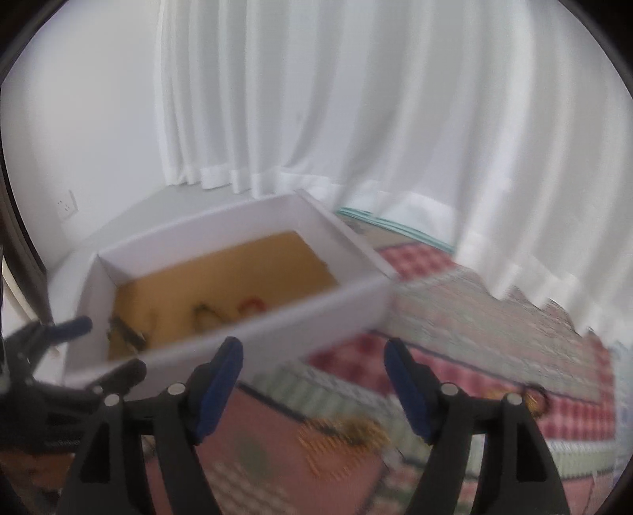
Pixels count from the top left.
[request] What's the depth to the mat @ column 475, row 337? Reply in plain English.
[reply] The mat @ column 475, row 337 sits about 34 centimeters away.
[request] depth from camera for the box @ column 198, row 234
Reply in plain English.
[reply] Depth: 46 centimeters.
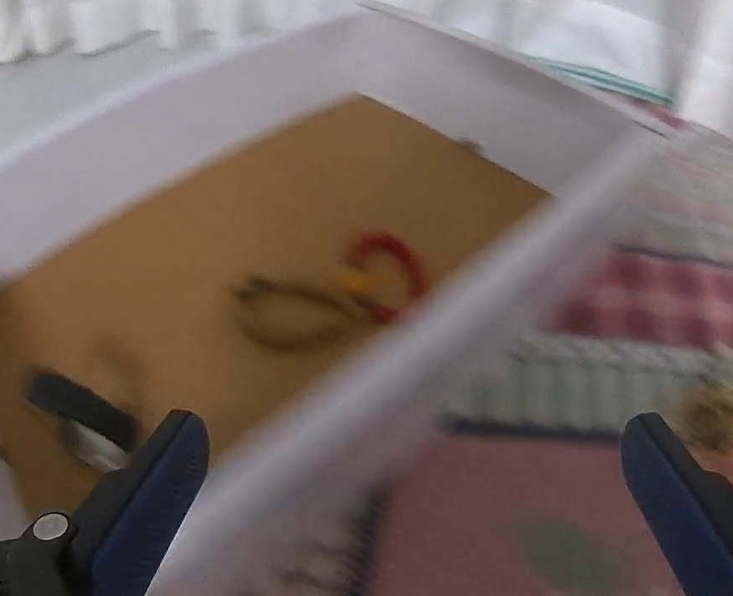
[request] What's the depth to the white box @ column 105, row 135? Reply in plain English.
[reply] The white box @ column 105, row 135 sits about 35 centimeters away.
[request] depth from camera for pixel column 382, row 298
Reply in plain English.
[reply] Depth: 34 centimeters.
